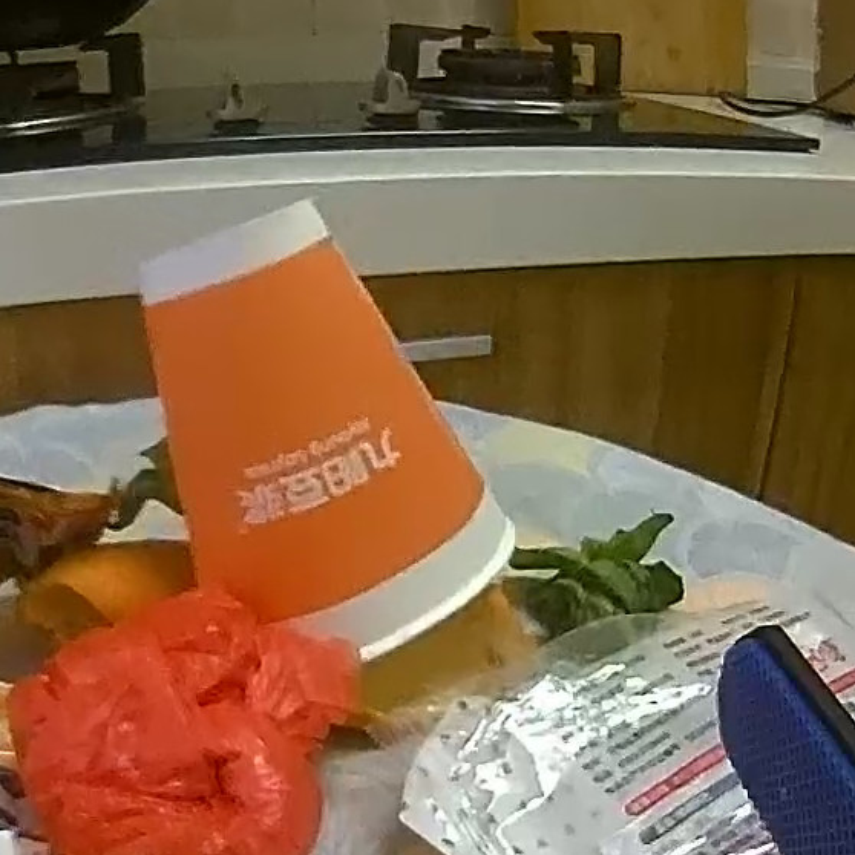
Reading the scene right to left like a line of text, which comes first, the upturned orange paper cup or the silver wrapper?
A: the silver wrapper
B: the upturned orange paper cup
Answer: A
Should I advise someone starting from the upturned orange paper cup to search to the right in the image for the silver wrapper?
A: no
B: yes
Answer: B
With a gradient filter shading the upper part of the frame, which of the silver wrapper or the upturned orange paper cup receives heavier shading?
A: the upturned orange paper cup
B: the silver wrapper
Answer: A
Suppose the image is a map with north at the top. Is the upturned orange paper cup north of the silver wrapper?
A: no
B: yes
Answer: B
